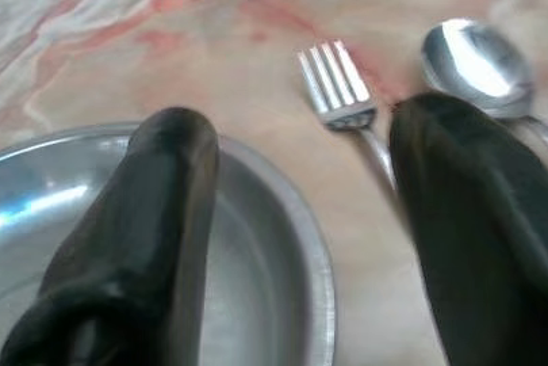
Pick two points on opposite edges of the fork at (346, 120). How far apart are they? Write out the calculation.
True span ≈ 2.2 cm
Edge pixels: (330, 128), (375, 106)
Span in pixels = sqrt((375 - 330)^2 + (128 - 106)^2) = 50 px
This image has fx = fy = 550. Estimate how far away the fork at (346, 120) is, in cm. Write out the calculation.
Distance = focal length * true span / span in pixels = 550 * 2.2 / 50 = 24.2 cm
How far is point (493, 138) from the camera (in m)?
0.07
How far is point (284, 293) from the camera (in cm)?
15.7
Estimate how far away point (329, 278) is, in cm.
14.7
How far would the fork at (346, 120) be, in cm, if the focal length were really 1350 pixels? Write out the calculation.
Distance = focal length * true span / span in pixels = 1350 * 2.2 / 50 = 59.4 cm
